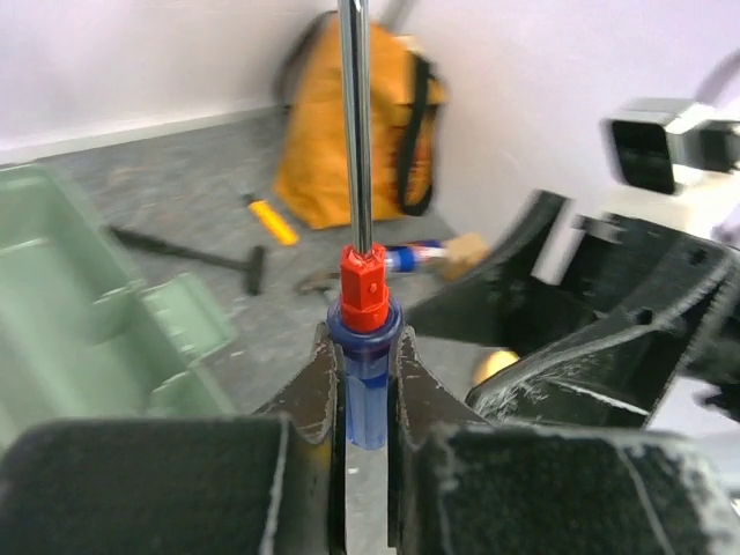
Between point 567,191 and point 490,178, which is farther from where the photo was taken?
point 490,178

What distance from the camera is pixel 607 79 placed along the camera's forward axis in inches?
26.00

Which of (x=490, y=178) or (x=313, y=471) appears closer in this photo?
(x=313, y=471)

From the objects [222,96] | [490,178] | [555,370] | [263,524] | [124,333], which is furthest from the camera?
[490,178]

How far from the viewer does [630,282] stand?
0.227 metres

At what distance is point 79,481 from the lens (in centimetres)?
3.1

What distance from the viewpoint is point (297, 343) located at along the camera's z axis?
2.003ft

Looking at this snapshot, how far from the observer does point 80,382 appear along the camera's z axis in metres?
0.467

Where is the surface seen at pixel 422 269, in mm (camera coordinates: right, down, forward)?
(76, -15, 758)

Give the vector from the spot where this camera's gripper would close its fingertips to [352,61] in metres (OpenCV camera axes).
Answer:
(-0.003, -0.062, -0.062)

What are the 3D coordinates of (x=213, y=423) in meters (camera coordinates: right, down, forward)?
(-0.012, 0.011, 0.034)

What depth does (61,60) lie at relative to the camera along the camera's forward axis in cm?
53.0

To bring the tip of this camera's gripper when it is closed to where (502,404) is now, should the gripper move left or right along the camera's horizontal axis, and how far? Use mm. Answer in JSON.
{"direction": "right", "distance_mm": 54}

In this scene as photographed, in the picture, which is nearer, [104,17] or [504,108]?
[104,17]

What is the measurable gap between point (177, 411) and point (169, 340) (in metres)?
0.100

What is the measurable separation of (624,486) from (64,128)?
750mm

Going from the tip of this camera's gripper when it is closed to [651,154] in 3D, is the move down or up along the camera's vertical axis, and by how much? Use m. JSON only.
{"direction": "up", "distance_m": 0.083}

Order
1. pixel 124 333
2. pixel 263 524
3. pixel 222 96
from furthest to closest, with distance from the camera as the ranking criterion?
pixel 222 96, pixel 124 333, pixel 263 524

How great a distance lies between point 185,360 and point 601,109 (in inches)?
26.40

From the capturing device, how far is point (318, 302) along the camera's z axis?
65.9cm

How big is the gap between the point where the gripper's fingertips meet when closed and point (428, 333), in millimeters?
118

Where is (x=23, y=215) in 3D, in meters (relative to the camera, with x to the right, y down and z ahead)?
(-0.378, -0.068, 0.480)

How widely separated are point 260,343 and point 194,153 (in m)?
0.323

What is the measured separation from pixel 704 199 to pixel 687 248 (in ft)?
0.152

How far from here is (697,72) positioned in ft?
1.935

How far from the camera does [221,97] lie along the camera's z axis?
0.746 metres

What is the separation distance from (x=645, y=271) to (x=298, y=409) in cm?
20.4
